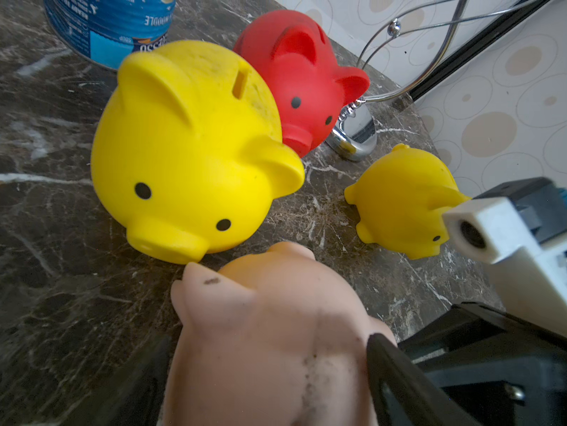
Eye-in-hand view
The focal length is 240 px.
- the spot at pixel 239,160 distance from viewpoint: 4 inches
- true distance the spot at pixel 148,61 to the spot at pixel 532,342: 9 inches
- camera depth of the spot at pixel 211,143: 4 inches
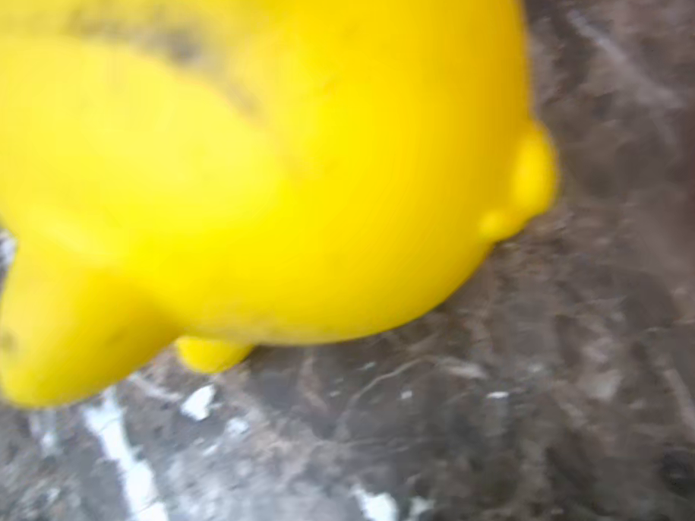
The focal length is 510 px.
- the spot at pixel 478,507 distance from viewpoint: 5 inches
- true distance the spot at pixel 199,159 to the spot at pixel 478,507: 4 inches
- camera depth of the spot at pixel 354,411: 6 inches
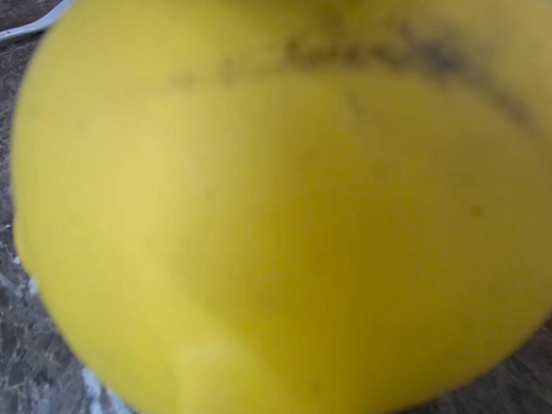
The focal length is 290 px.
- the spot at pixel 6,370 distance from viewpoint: 4 inches
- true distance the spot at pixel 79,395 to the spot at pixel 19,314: 2 inches
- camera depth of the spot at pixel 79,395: 4 inches
